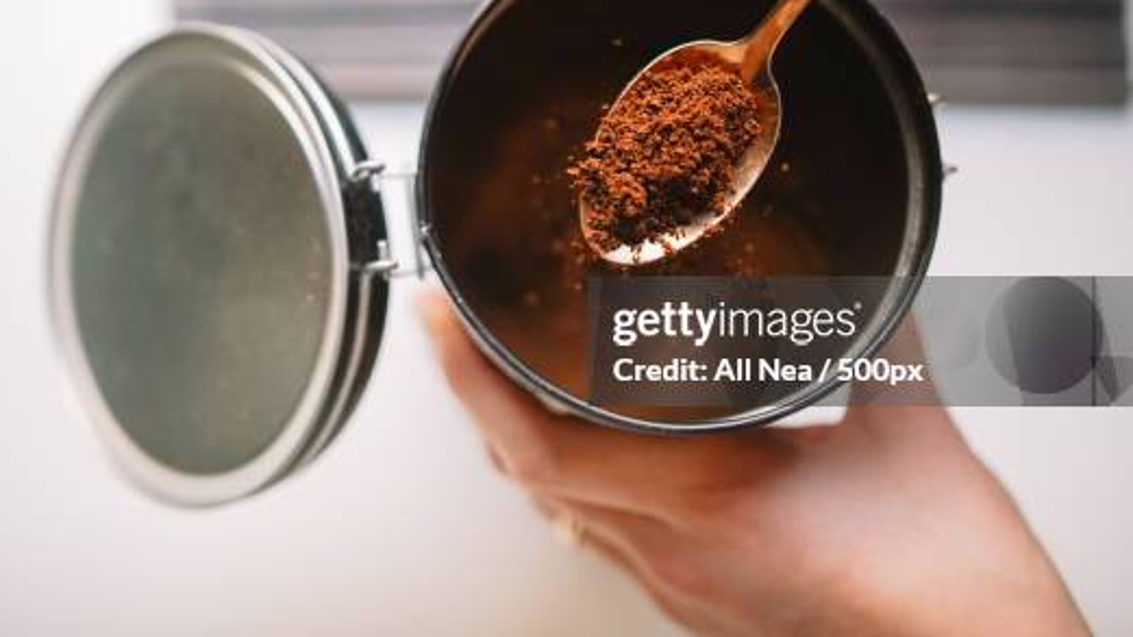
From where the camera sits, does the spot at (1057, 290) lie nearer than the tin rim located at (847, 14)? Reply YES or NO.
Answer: NO.
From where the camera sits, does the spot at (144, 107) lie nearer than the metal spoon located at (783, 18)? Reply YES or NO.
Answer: NO.
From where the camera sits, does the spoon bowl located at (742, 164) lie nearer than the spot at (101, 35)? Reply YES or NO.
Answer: YES.
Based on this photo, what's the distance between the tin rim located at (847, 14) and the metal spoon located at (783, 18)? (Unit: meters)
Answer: Around 0.016 meters.
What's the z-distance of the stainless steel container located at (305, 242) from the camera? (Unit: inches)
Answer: Around 10.4 inches.
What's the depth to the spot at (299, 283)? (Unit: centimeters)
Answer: Around 26.7 centimeters.
